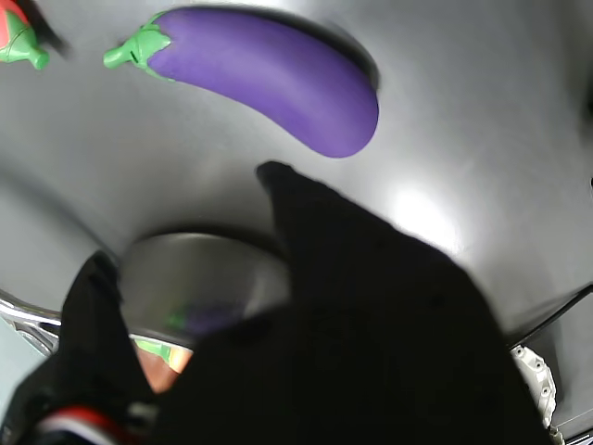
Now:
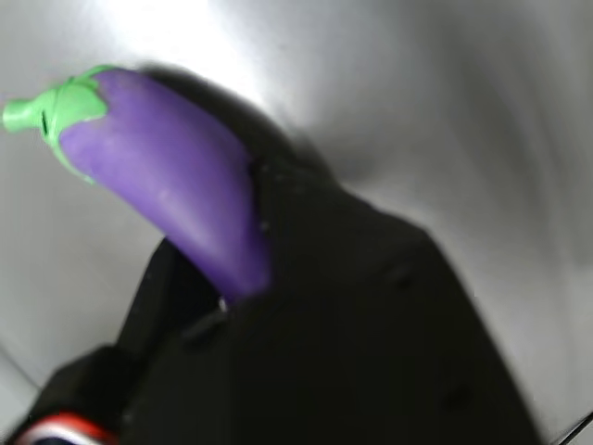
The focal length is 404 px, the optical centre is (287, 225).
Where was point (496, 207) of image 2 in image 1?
[469, 58]
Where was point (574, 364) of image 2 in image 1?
[560, 218]
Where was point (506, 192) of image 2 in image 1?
[476, 48]
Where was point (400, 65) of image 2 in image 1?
out of view
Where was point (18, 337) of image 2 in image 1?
[88, 186]
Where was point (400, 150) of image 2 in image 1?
[392, 13]
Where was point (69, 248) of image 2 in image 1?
[147, 94]
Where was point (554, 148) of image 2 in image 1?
[514, 21]
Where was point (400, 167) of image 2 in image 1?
[393, 24]
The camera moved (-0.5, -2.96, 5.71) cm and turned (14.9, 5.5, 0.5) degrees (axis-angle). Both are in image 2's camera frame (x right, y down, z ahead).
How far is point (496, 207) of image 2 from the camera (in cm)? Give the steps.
In image 1: (469, 58)
Lens distortion: too large to triangulate
Depth by eye ~ 13.0 cm
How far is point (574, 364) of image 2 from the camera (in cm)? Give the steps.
In image 1: (560, 218)
Lens distortion: too large to triangulate
Depth by eye ~ 16.3 cm
